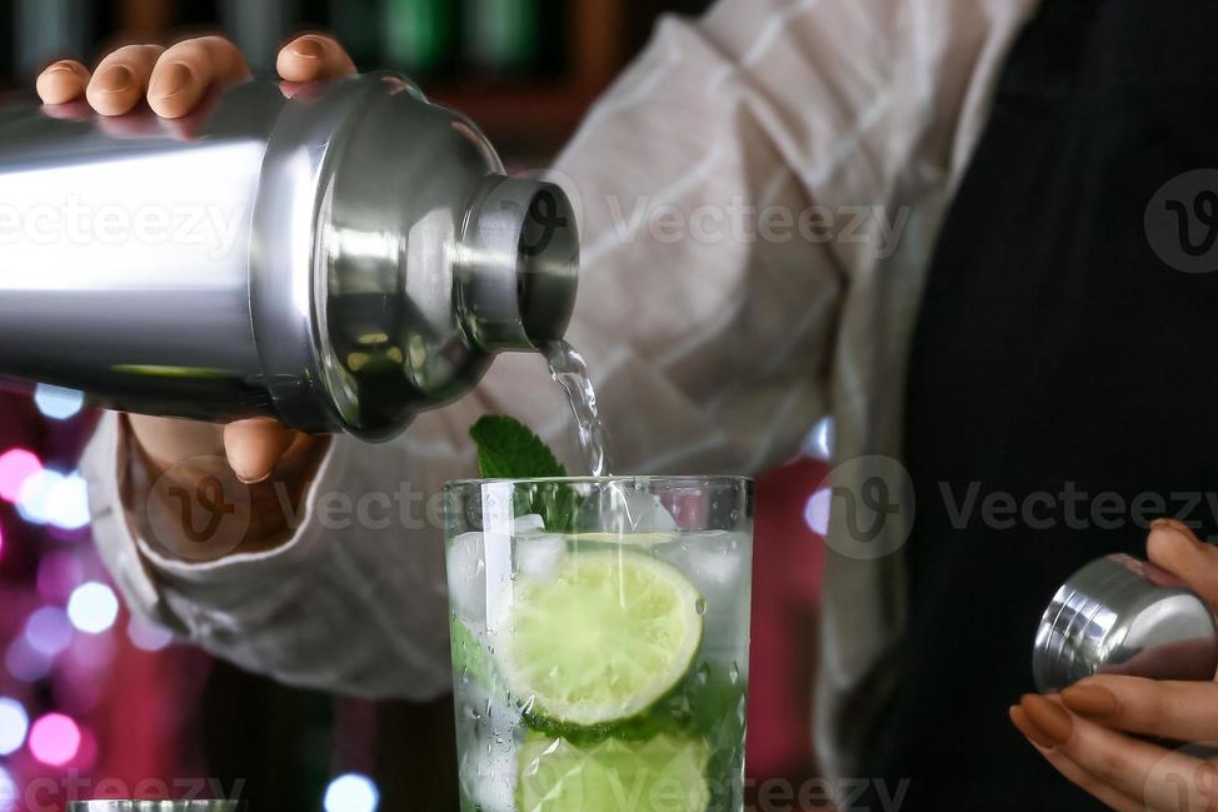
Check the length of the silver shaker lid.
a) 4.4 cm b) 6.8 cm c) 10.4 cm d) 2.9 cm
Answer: a)
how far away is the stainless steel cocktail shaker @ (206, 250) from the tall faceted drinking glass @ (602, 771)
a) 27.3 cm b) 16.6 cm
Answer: b)
